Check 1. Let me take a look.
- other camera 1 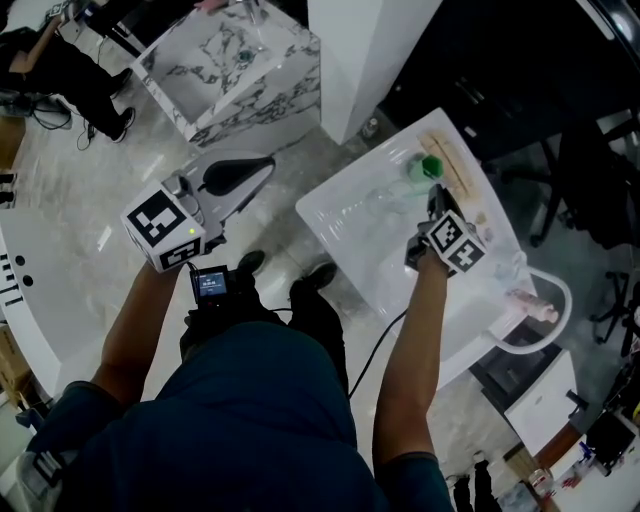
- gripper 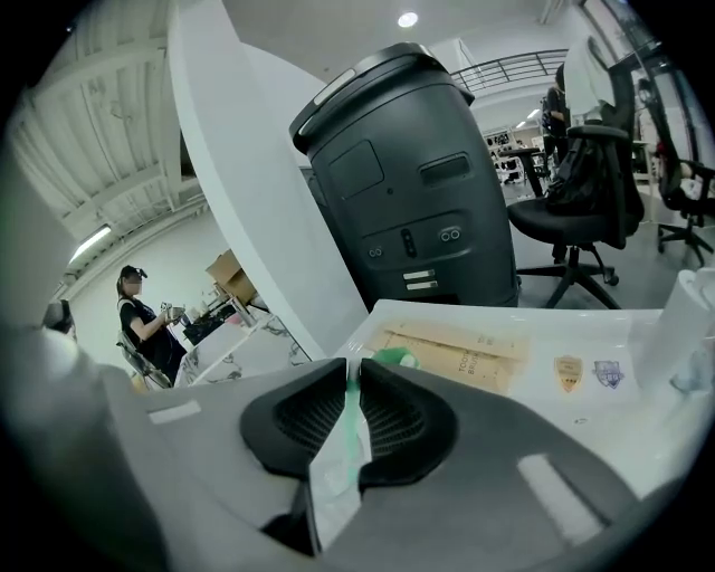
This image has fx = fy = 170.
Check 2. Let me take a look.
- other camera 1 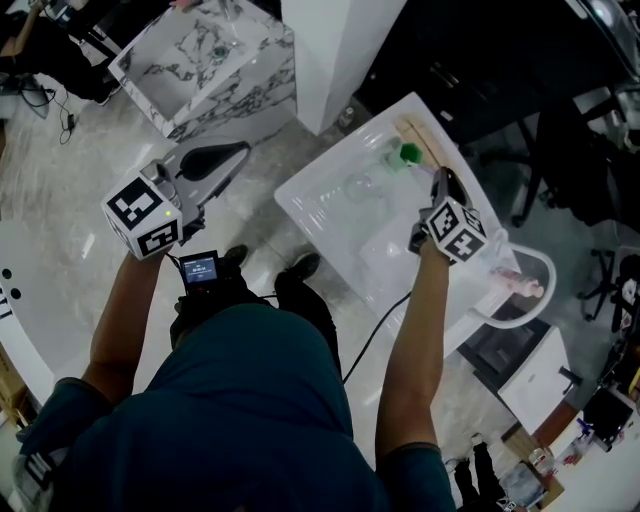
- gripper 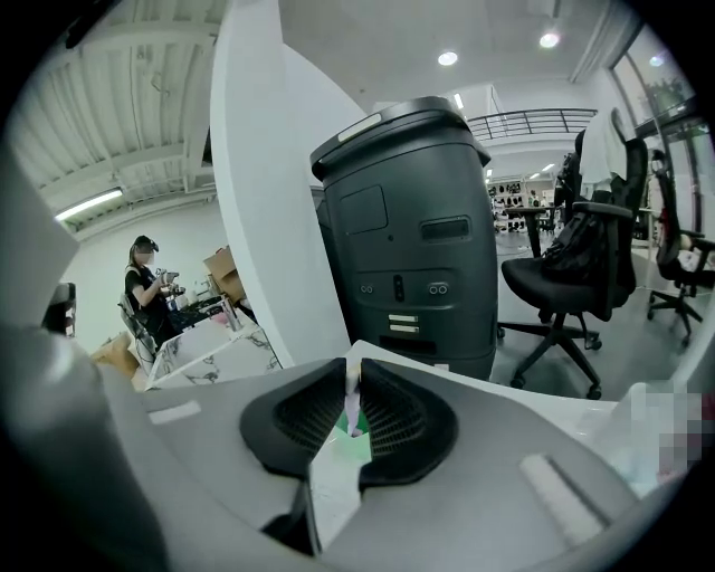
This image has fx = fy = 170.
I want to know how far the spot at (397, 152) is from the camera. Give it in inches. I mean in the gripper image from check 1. Somewhere near 14.0 inches.
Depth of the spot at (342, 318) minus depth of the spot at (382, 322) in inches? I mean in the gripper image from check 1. About 10.2 inches.
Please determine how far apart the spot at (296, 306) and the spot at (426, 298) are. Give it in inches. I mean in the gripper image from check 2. Best guess: 15.0 inches.
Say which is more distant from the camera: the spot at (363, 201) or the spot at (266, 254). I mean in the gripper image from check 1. The spot at (363, 201) is the farther one.
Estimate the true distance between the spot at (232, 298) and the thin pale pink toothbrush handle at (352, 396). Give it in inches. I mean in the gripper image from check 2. About 64.5 inches, straight-line.
